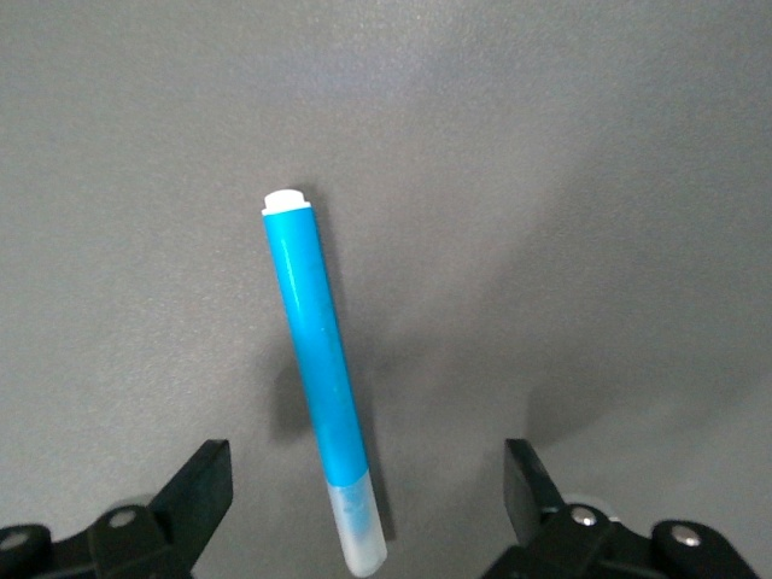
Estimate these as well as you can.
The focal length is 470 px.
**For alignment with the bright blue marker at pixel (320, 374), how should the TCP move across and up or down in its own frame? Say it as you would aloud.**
one centimetre left / three centimetres up

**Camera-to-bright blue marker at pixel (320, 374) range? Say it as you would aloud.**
fifteen centimetres

